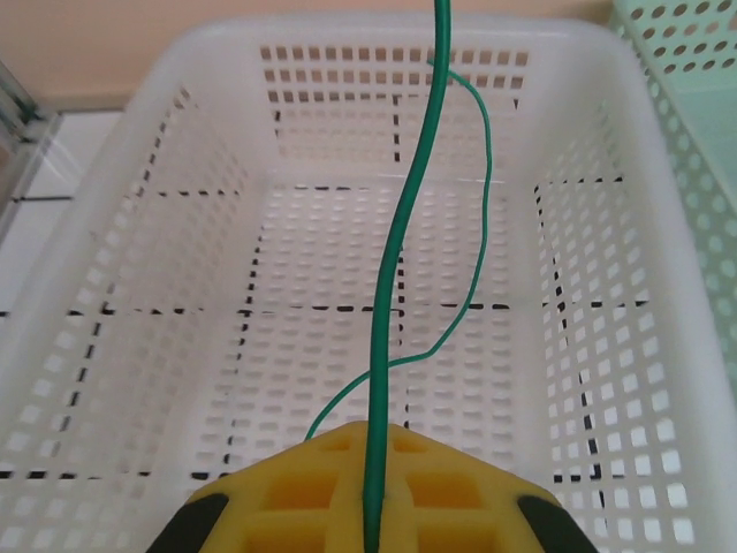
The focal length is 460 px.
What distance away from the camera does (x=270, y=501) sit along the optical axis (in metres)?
0.066

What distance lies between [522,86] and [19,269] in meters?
0.363

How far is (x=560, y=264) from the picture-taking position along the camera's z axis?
257mm

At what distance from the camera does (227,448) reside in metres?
0.249

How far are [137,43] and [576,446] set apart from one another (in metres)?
0.448

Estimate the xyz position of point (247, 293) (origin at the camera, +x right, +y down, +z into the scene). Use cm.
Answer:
(-7.8, 0.9, 29.6)

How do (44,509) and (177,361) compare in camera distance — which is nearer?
(44,509)

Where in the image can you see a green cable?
(389, 252)

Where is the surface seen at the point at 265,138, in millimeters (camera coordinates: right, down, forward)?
(-72, -100, 325)

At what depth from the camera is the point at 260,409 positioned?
258 millimetres

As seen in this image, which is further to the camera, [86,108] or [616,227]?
[86,108]

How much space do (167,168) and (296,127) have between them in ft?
0.321

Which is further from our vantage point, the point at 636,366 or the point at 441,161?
the point at 441,161

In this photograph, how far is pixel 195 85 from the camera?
0.273 metres

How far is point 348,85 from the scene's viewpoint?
0.957 feet

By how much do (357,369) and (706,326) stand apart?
168 millimetres

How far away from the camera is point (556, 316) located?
10.08 inches

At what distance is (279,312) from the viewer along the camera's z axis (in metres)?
0.288
